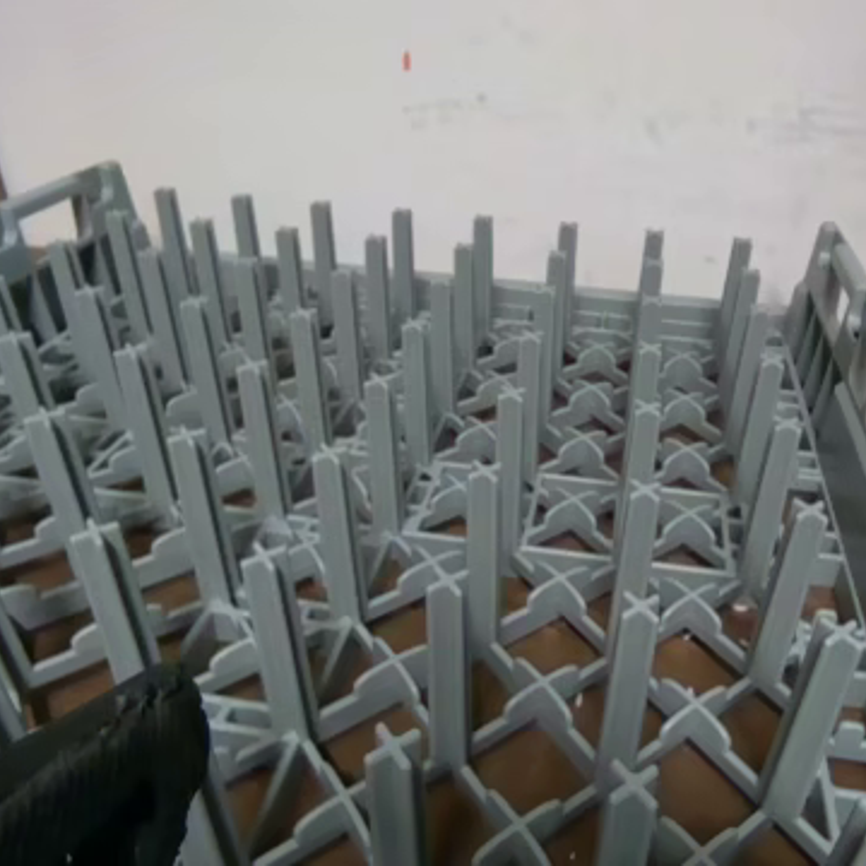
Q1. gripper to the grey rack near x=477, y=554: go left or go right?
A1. Left

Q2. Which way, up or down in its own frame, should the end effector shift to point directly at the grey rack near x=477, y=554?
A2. Down

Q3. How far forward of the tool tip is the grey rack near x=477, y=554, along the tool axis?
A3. 15.6 cm

